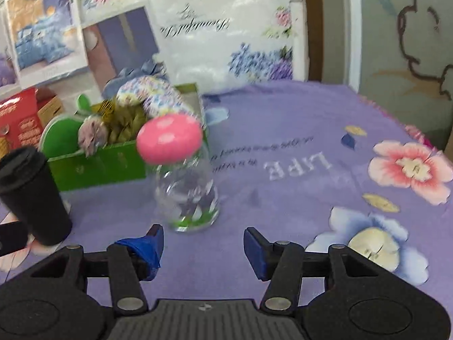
Operator: If a robot asked for the rightmost of the black cup @ (22,181) and the pink lid @ (170,138) picked the black cup @ (22,181), did it make a mistake?
Robot: Yes.
Operator: If the pink lid @ (170,138) and the black cup @ (22,181) were accidentally swapped, on which side of the pink lid @ (170,138) would the black cup @ (22,181) then be, left or right?
Robot: Right.
